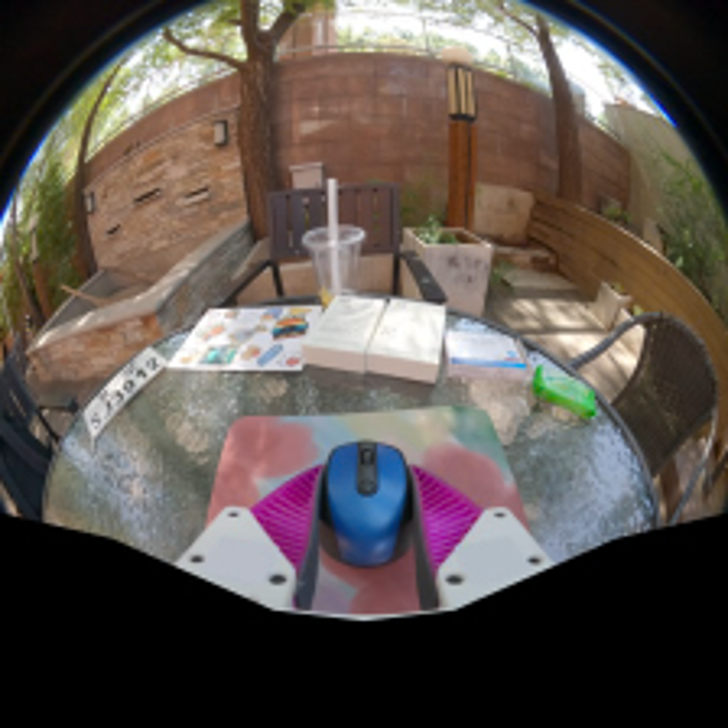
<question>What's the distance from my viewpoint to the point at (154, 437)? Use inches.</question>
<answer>9.6 inches</answer>
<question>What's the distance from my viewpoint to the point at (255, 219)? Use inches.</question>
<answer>97.1 inches</answer>
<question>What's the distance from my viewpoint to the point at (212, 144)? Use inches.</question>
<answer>74.5 inches</answer>
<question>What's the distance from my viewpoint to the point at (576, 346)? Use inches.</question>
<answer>59.7 inches</answer>
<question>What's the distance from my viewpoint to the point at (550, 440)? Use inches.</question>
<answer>9.0 inches</answer>
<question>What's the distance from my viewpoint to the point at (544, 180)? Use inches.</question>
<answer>97.3 inches</answer>
